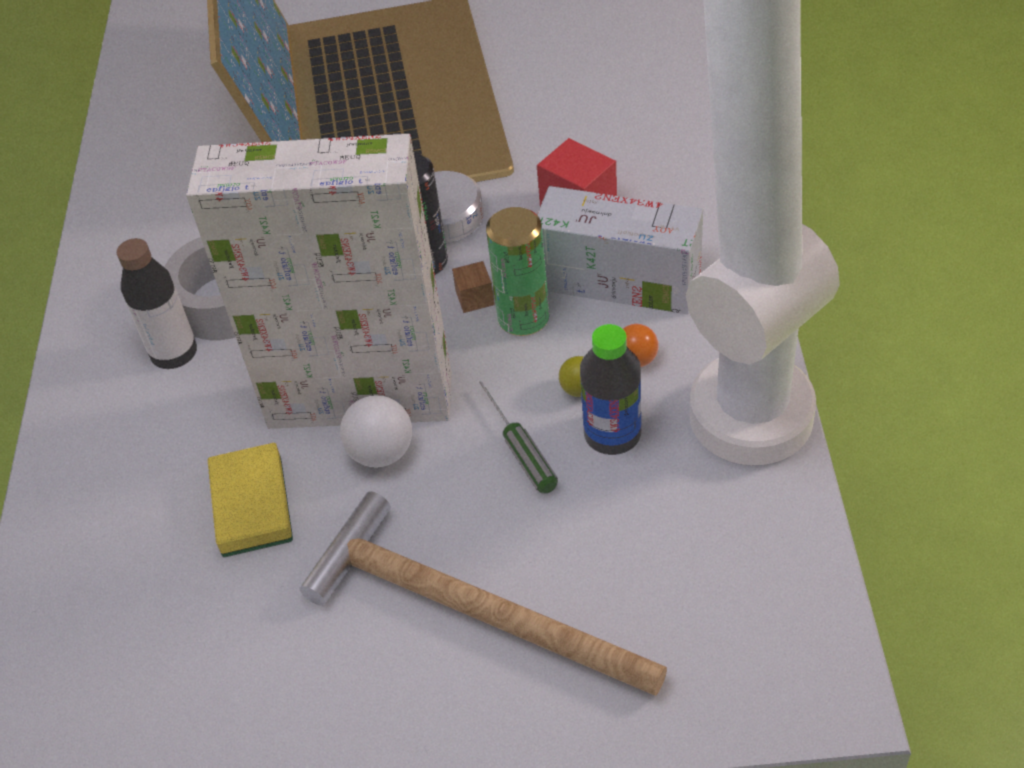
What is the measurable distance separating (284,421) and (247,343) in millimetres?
114

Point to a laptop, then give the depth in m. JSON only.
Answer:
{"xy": [365, 79], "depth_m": 1.643}

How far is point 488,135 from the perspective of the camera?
5.118 feet

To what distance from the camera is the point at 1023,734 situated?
1.74 meters

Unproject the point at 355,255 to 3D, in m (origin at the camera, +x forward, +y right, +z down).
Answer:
(1.140, -0.131, -0.108)

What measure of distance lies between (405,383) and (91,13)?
202.4 cm

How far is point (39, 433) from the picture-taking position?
1.34 metres

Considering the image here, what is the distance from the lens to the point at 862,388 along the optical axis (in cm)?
211.6

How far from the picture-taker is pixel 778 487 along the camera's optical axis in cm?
123.1

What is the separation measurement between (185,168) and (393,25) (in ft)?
1.08

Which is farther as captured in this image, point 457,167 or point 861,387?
point 861,387

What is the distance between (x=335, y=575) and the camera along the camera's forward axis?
118.3cm

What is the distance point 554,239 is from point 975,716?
2.940 feet

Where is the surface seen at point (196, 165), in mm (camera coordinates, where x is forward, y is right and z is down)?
(1111, -257, -178)

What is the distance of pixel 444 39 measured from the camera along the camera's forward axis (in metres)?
1.68

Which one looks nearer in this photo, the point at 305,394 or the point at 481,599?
the point at 481,599

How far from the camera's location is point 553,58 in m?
1.66

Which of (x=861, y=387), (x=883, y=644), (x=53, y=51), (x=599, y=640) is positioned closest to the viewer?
(x=599, y=640)

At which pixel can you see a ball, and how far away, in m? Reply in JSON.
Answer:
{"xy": [642, 342], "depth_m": 1.304}
